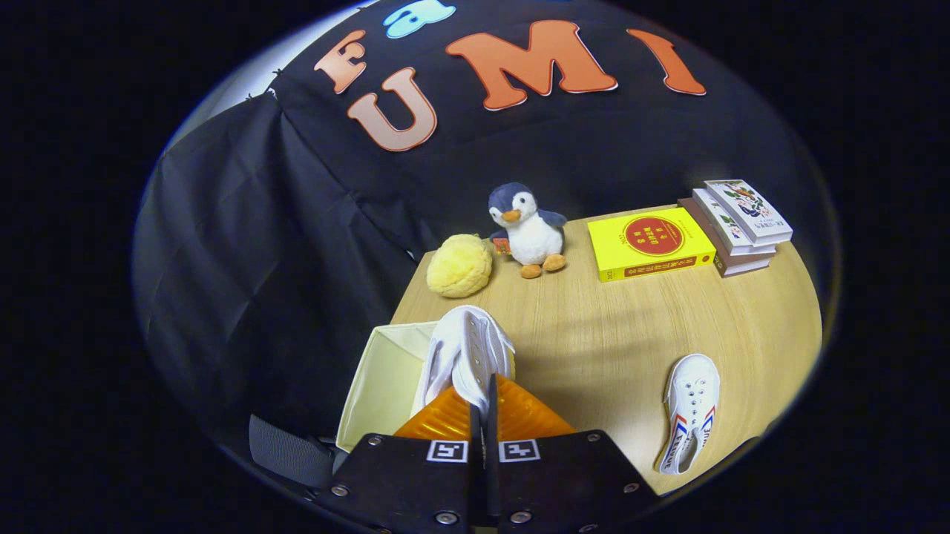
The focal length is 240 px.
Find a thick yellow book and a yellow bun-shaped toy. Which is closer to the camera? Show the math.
Thick yellow book: at (651, 242), depth ≈ 40.4 cm
Yellow bun-shaped toy: at (460, 265), depth ≈ 51.9 cm
Depths: 40.4 < 51.9
Closer to the camera: thick yellow book
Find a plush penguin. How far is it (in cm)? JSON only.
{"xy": [532, 225], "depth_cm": 47.8}
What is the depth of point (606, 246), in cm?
45.2
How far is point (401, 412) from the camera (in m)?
0.357
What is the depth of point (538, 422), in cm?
8.6
